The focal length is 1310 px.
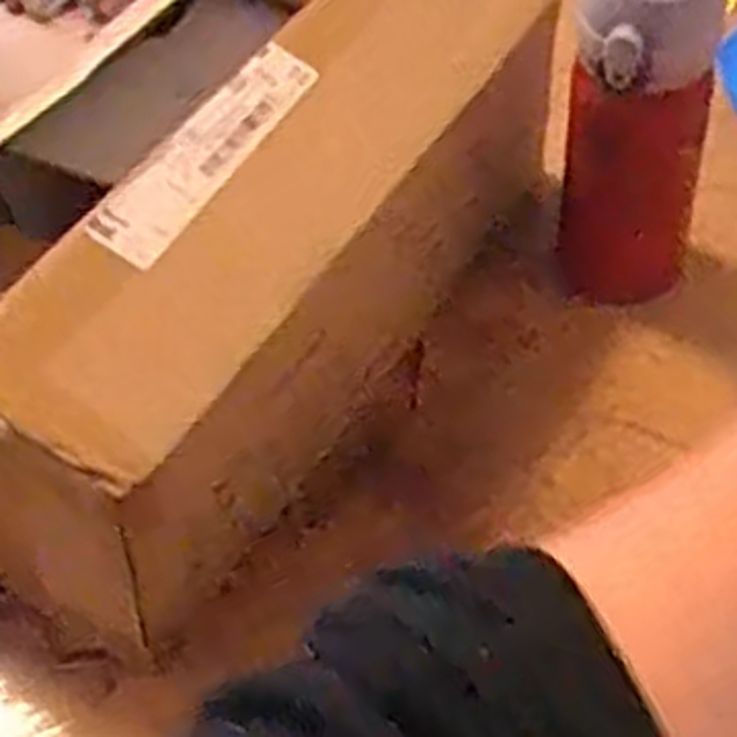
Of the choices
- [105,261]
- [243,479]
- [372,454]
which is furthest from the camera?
[372,454]

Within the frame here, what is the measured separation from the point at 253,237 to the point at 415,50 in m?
0.13

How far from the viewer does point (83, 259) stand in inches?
19.32

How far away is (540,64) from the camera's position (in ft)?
2.15

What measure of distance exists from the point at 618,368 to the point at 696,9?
171 millimetres

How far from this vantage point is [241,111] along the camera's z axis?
558mm

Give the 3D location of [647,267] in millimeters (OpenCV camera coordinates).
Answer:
(143, -51, 673)

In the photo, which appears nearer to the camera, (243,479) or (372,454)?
(243,479)

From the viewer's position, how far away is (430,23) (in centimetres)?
60.3

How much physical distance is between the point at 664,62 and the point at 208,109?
198 mm

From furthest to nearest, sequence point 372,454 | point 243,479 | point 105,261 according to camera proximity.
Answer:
1. point 372,454
2. point 243,479
3. point 105,261

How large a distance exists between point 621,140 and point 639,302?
0.11m

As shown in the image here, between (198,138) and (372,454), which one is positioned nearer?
(198,138)

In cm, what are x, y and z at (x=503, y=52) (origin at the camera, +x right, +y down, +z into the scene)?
(6.5, -15.0, 63.0)

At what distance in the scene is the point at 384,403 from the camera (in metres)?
0.62

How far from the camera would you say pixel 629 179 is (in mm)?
626

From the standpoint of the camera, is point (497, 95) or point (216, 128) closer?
point (216, 128)

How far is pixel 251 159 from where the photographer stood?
557 millimetres

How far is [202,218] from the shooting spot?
524mm

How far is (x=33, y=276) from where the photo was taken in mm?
482

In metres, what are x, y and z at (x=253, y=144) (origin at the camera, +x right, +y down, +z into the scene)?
(-0.048, -0.094, 0.560)

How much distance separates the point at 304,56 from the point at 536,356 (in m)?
0.17
